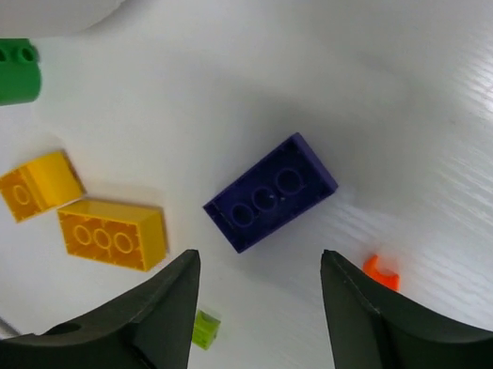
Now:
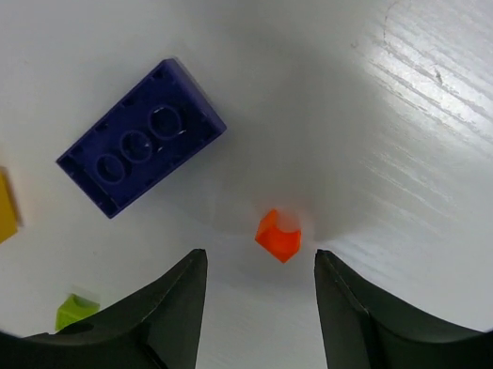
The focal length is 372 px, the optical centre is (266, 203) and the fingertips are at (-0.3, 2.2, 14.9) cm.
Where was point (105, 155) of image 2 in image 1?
[240, 204]
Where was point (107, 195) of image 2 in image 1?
[238, 235]
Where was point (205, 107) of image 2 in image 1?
[322, 171]
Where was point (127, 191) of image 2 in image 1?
[254, 232]
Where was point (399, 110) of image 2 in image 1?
out of view
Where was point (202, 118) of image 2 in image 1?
[319, 179]
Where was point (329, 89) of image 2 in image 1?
[430, 157]
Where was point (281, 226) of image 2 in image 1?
[381, 270]
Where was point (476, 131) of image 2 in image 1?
out of view
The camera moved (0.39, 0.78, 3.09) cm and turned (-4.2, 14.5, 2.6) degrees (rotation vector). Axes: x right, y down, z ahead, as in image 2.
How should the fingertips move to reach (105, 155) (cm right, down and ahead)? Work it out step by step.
Match in image 1: (240, 204)
Lens distortion: small
With the camera's turn undone = (240, 204) rotated by (4.2, -14.5, -2.6) degrees = (141, 179)
Disparity in x = 141 - 105 = 36 px
Pixels from centre = 141 - 266 = -125 px
Depth = (focal length × move right - pixels from centre × move ahead) / disparity = (372 × 0.39 - (-125) × 3.09) / 36 = (145.08 - (-386.25)) / 36 = 531.33 / 36 = 14.8 cm
Right of the camera = (x - centre x) × depth / focal length = (105 - 266) × 14.8 / 372 = -6.4 cm
Down from the camera = (y - centre y) × depth / focal length = (155 - 203) × 14.8 / 372 = -1.9 cm
From the fingertips = (right, down, depth) - fingertips = (-6.4, -1.9, 14.8) - (-0.3, 2.2, 14.9) = (-6.1, -4.1, -0.1) cm
Would closing now pinch that exact spot? no
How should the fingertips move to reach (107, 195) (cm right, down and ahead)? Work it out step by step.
Match in image 1: (238, 235)
Lens distortion: small
With the camera's turn undone = (238, 235) rotated by (4.2, -14.5, -2.6) degrees = (141, 212)
Disparity in x = 141 - 107 = 34 px
Pixels from centre = 141 - 266 = -125 px
Depth = (focal length × move right - pixels from centre × move ahead) / disparity = (372 × 0.39 - (-125) × 3.09) / 34 = (145.08 - (-386.25)) / 34 = 531.33 / 34 = 15.6 cm
Right of the camera = (x - centre x) × depth / focal length = (107 - 266) × 15.6 / 372 = -6.7 cm
Down from the camera = (y - centre y) × depth / focal length = (195 - 203) × 15.6 / 372 = -0.3 cm
From the fingertips = (right, down, depth) - fingertips = (-6.7, -0.3, 15.6) - (-0.3, 2.2, 14.9) = (-6.4, -2.5, 0.7) cm
Would closing now pinch that exact spot? no
